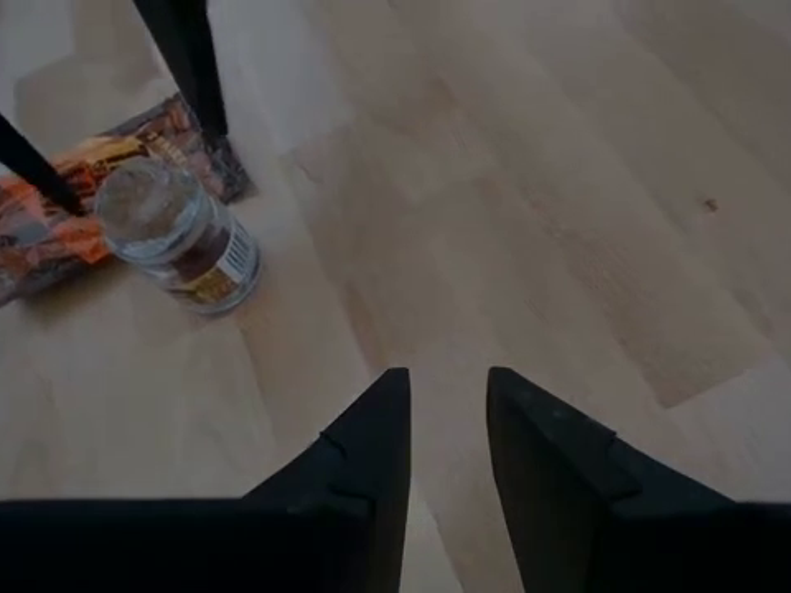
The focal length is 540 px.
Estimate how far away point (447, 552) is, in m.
0.176
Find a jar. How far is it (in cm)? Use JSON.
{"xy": [173, 233], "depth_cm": 18.2}
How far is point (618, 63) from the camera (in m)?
0.243
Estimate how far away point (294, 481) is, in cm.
6.2
